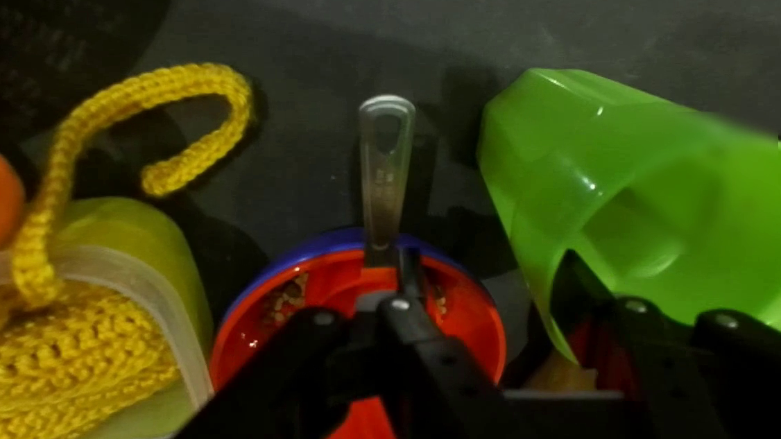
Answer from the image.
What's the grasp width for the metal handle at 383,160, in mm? 17 mm wide.
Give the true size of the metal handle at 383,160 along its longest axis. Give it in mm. I'd guess 60 mm.
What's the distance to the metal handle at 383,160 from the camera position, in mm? Roughly 182 mm from the viewpoint.
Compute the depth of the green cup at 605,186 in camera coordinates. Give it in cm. Estimated at 13.0 cm.
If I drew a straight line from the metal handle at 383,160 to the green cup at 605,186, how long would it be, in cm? They're about 7.9 cm apart.
